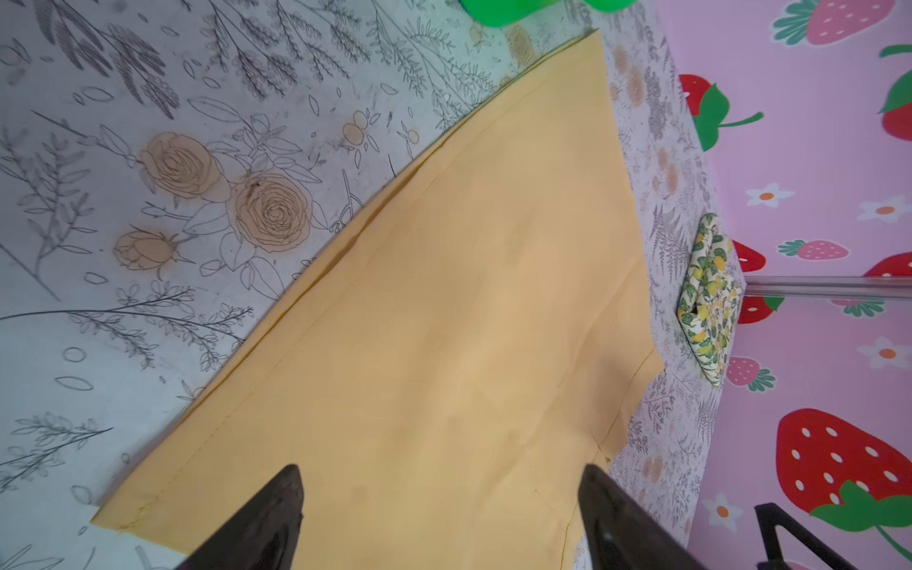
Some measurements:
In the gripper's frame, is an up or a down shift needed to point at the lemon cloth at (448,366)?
Down
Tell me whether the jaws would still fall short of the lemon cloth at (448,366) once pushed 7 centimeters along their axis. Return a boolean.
True
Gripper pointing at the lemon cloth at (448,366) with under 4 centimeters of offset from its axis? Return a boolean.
False
